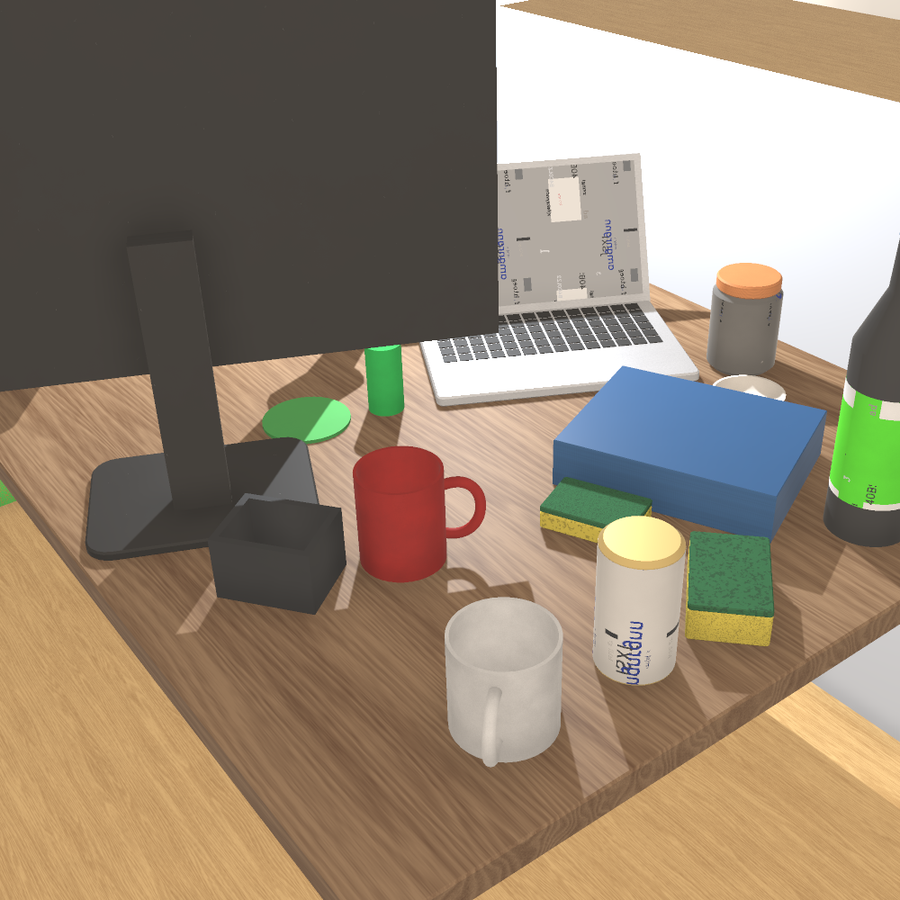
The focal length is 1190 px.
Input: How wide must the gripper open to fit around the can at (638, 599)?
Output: Best guess: 6.5 cm.
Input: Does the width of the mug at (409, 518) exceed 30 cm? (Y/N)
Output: N.
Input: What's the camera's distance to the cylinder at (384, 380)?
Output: That's 128.6 cm.
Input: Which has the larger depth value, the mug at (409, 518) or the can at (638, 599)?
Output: I think the mug.
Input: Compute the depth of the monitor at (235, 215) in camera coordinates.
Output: Depth: 103.6 cm.
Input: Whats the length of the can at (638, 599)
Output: It measures roughly 13.3 cm.
